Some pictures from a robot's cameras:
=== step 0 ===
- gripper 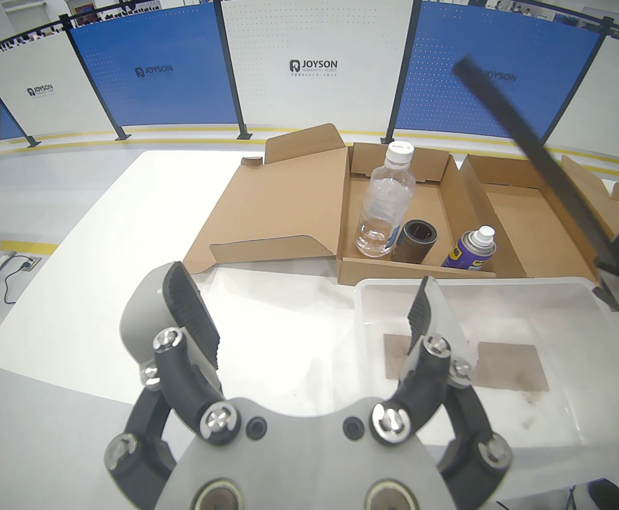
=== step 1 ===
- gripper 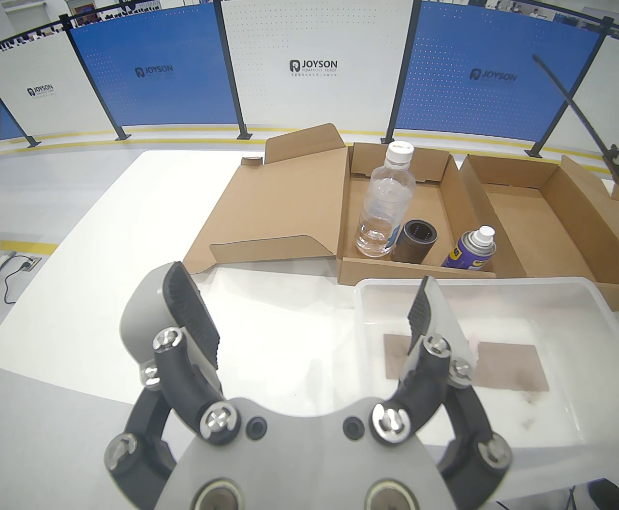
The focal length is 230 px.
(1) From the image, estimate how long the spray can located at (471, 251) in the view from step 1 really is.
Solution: 6.3 centimeters
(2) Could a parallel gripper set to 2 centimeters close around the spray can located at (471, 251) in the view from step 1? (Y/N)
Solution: N
